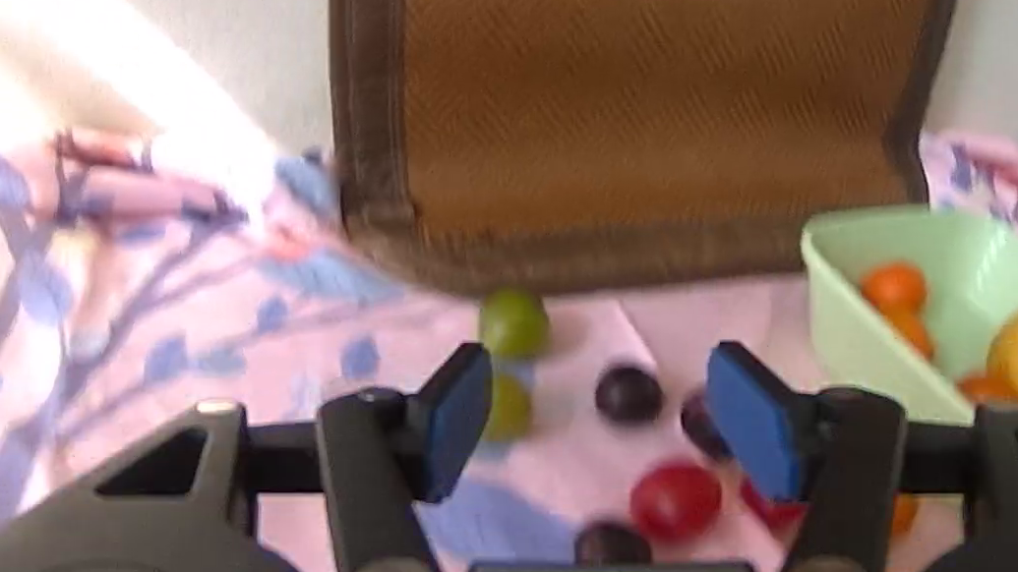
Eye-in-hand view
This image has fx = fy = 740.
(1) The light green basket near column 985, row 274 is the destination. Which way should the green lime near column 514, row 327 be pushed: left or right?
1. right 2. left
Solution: 1
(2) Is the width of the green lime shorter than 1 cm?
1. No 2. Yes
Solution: 1
